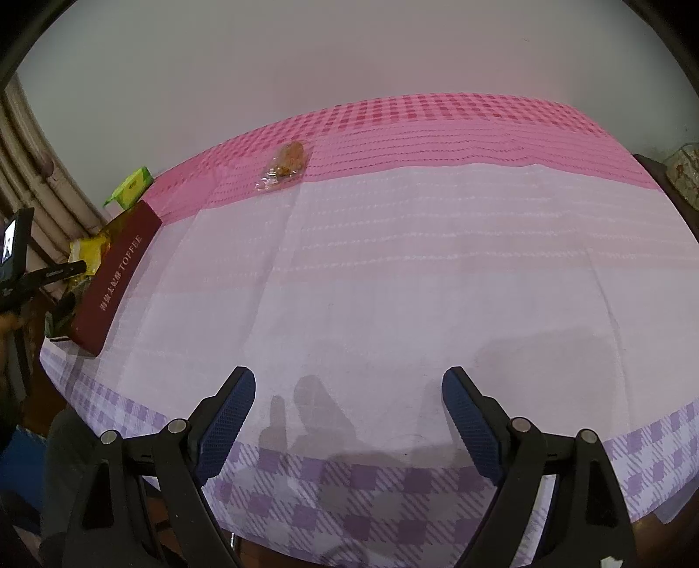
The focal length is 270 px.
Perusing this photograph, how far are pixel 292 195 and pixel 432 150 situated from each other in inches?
6.12

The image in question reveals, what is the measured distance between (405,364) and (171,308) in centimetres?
20.9

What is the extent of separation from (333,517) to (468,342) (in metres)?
0.113

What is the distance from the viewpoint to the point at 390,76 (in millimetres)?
361

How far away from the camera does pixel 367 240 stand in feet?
0.627

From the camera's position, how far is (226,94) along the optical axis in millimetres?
401

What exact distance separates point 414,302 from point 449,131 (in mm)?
246

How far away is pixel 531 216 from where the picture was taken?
16.6 centimetres

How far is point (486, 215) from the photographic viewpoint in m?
0.178

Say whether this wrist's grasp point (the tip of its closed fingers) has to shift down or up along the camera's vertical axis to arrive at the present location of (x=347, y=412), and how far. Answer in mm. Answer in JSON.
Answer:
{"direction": "down", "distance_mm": 22}

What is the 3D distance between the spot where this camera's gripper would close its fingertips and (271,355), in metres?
0.056

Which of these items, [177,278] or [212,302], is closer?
[212,302]

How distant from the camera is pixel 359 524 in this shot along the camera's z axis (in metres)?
0.093

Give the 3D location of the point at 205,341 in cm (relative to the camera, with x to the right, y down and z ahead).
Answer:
(-10.6, 3.3, 17.8)

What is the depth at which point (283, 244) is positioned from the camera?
0.213 meters

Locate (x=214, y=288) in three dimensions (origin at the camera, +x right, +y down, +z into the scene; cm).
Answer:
(-11.3, -0.7, 20.8)

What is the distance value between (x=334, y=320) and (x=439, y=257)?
7.9 centimetres

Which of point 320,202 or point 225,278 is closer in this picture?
point 225,278

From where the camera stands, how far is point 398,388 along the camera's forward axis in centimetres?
12.9

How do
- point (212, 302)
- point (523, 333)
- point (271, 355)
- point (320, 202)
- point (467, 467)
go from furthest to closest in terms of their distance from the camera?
point (320, 202)
point (212, 302)
point (271, 355)
point (523, 333)
point (467, 467)

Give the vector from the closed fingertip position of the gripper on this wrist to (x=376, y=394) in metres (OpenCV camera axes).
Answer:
(0.013, 0.013, 0.000)

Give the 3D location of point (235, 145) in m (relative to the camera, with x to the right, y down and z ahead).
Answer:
(-0.229, -0.308, 0.451)

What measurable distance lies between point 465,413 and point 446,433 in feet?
0.104

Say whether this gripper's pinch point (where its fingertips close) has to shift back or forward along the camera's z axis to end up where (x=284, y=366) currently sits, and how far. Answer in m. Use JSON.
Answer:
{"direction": "forward", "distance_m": 0.022}

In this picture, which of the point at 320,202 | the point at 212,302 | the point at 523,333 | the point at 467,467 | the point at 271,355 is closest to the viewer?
the point at 467,467

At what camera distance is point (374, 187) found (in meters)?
0.227

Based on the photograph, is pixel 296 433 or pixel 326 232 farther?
pixel 326 232
